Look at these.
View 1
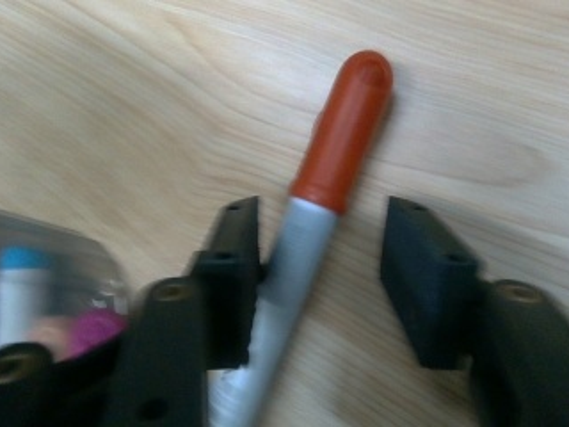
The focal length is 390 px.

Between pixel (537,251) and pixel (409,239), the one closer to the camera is pixel (409,239).
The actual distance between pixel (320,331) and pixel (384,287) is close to 2 centimeters.
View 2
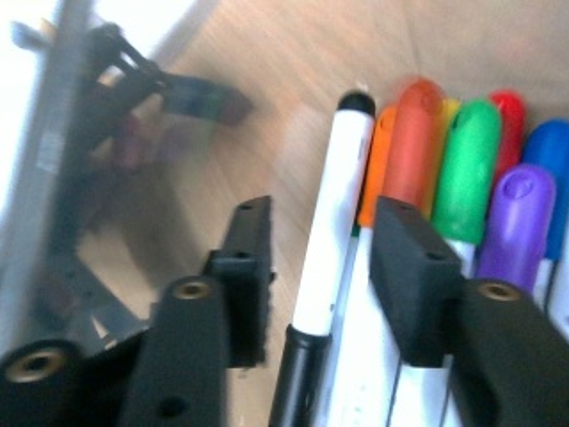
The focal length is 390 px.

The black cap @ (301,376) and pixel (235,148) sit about 12 centimeters from each other.
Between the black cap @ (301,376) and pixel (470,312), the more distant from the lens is the black cap @ (301,376).
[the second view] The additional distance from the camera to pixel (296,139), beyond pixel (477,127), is 6 centimeters.
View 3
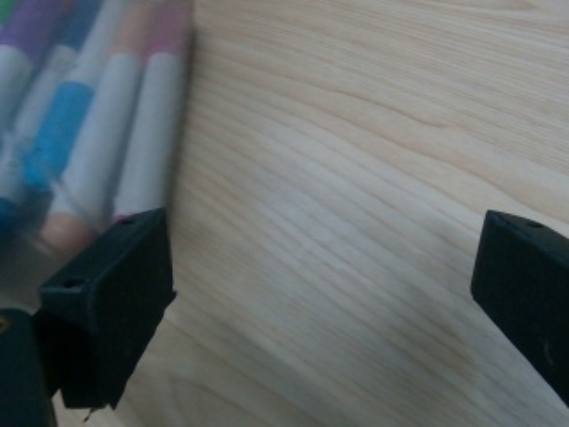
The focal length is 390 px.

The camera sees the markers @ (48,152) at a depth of 14 centimeters.
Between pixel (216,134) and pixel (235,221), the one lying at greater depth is pixel (216,134).
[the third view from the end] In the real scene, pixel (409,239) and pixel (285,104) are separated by 7 centimeters, point to point.
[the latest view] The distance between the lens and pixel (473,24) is 18 centimeters.
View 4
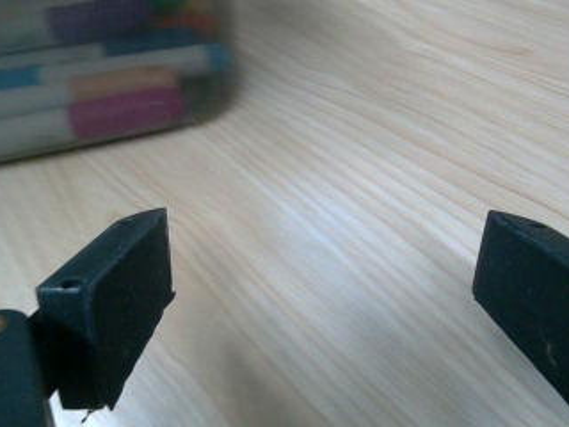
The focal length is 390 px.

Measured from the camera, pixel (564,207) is 15 centimeters away.
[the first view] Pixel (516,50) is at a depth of 11 centimeters.
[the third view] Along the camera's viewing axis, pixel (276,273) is 13 centimeters out.
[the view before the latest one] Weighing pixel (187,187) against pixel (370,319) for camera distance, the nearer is pixel (370,319).
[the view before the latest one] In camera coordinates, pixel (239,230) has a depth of 14 centimeters.
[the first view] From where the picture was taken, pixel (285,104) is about 13 centimeters away.
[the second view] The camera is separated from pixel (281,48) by 20 centimeters.
